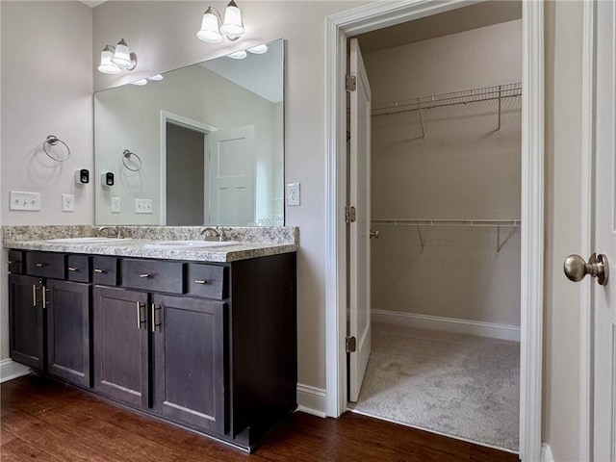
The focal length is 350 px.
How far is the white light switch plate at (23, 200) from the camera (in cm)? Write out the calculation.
Opposite edges: (9, 200), (40, 201)
Physical size ≈ 20.6 cm
Size in pixels = √((40 − 9)² + (201 − 200)²) = 31 px
Distance = focal length × physical size ÷ size in pixels = 350 × 20.6 ÷ 31 = 232.6 cm
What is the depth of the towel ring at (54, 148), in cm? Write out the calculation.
Opposite edges: (43, 141), (69, 157)
Physical size ≈ 21.2 cm
Size in pixels = √((69 − 43)² + (157 − 141)²) = 31 px
Distance = focal length × physical size ÷ size in pixels = 350 × 21.2 ÷ 31 = 239.4 cm
